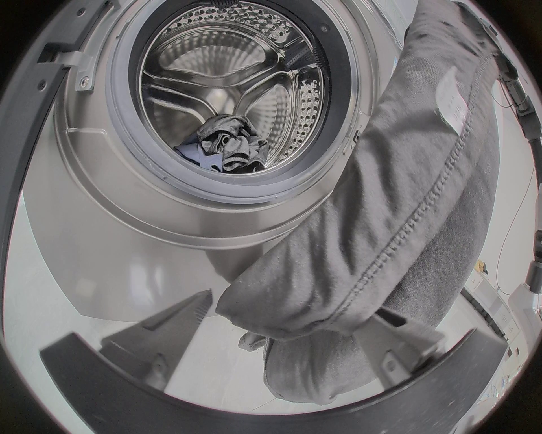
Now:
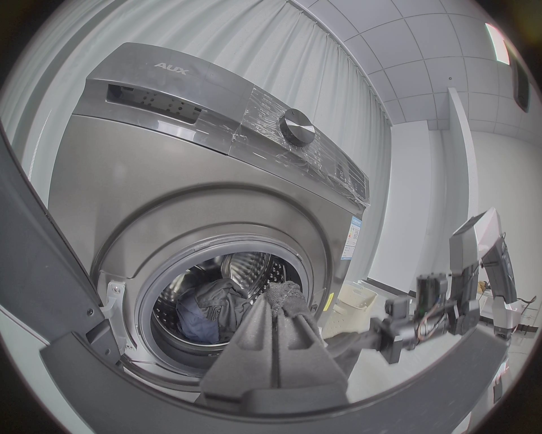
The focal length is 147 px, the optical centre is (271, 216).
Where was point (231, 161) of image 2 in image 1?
out of view
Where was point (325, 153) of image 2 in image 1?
out of view
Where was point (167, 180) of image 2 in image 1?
out of view
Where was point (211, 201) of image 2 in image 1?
out of view
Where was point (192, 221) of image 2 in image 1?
out of view
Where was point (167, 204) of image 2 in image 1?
out of view
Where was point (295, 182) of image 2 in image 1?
out of view
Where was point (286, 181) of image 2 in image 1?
out of view
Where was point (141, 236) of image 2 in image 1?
out of view
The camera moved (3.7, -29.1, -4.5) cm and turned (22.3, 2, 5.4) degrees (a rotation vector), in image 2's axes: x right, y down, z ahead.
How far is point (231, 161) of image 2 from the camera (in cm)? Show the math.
In image 1: out of view, so can't triangulate
Depth by eye ≈ 16.3 cm
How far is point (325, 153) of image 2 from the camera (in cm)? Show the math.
In image 1: out of view, so can't triangulate
Depth by eye ≈ 24.3 cm
